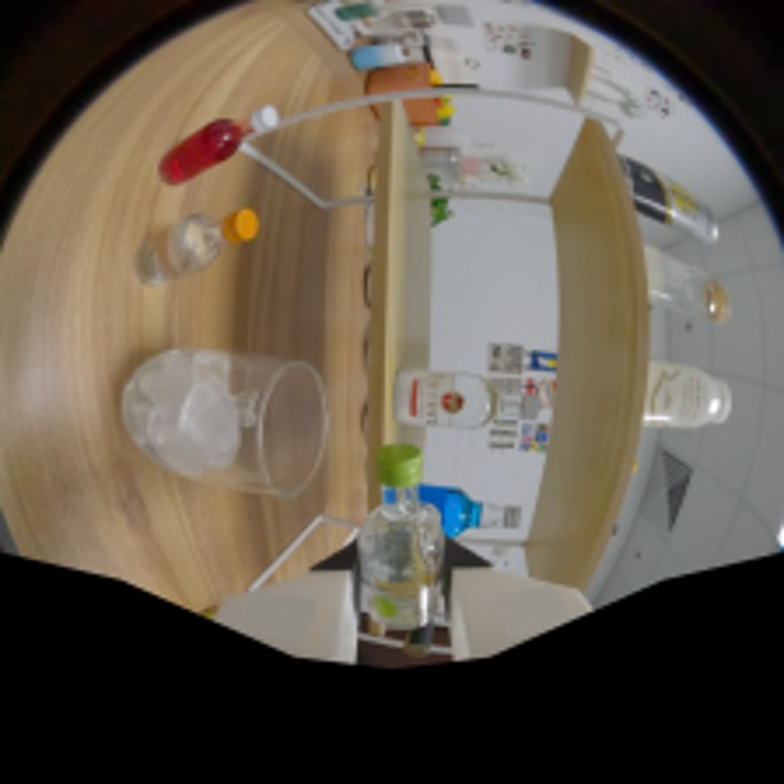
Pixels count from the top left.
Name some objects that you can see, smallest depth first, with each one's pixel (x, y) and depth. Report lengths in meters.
1. glass bottle with gold cap: [194, 243]; 0.125 m
2. wooden shelf: [600, 246]; 0.180 m
3. clear bottle with white label: [421, 397]; 0.195 m
4. wooden shelf: [400, 295]; 0.203 m
5. blue bottle: [456, 509]; 0.205 m
6. green plant: [439, 208]; 1.197 m

